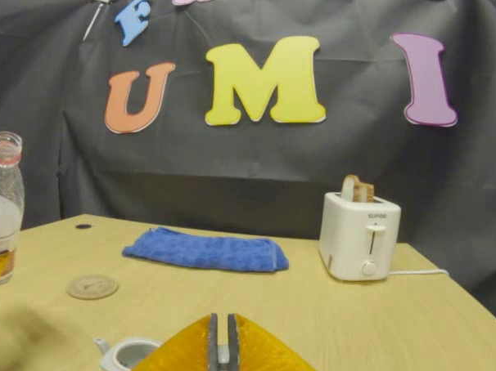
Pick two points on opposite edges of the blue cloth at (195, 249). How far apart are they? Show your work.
Physical span ≈ 35.3 cm
Opposite edges: (133, 243), (286, 259)
Span in pixels = sqrt((286 - 133)^2 + (259 - 243)^2) = 154 px
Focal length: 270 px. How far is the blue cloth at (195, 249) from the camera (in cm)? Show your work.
Depth = focal length * physical span / span in pixels = 270 * 35.3 / 154 = 61.9 cm
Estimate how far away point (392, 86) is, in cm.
52.0
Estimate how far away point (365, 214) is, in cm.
42.7
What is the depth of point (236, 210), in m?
0.843
